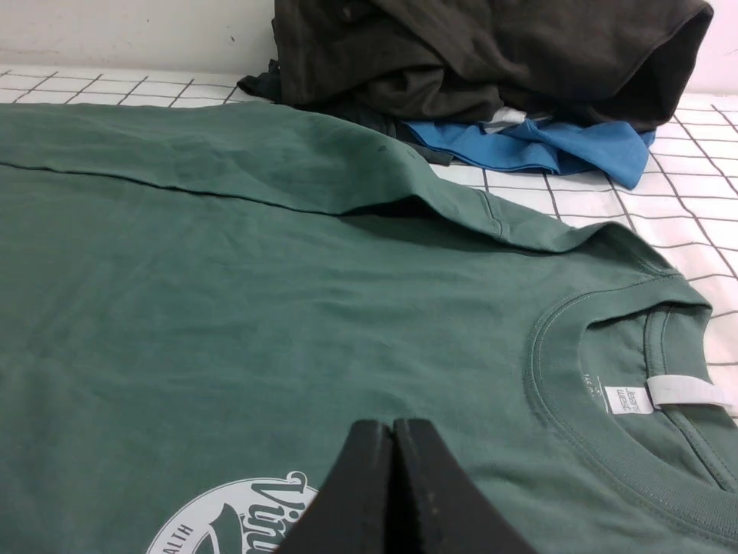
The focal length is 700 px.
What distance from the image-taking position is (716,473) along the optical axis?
30.1 cm

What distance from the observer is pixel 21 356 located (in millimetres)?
357

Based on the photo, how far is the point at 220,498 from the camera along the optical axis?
28.6 cm

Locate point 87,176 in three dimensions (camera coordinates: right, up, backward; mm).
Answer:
(-216, 77, -539)

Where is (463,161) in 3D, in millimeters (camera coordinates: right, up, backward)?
(78, 96, -582)

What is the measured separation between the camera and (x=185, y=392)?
1.107 ft

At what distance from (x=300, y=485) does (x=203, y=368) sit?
0.09 m

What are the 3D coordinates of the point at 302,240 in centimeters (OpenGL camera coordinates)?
(-4.4, 2.4, -46.1)

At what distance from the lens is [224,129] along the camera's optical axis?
0.58 metres

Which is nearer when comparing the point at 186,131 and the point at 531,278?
the point at 531,278

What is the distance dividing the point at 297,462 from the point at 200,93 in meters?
0.50

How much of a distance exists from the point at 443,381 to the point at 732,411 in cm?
13.9

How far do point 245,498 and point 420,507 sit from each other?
218mm

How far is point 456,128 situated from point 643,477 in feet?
1.21

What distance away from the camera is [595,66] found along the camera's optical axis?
54.9 cm

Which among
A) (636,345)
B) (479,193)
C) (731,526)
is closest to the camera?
(731,526)

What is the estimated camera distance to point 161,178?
53.0 centimetres

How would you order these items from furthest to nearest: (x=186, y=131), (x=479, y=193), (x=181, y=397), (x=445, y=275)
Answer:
(x=186, y=131), (x=479, y=193), (x=445, y=275), (x=181, y=397)

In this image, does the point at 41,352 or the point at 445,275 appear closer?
the point at 41,352

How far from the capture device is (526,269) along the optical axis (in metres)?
0.44

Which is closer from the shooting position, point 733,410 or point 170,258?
point 733,410

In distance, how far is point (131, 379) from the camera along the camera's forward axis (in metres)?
0.34

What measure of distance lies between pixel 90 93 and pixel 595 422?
590 mm
